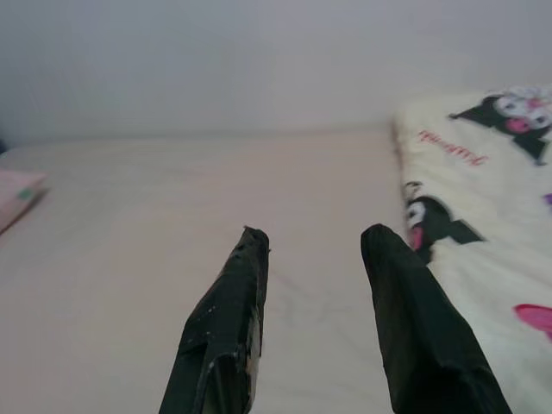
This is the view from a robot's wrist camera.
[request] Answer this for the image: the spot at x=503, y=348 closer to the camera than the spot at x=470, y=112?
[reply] yes
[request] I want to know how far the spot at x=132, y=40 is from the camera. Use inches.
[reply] About 35.3 in.
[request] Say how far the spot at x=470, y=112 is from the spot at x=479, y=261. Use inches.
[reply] roughly 17.2 in
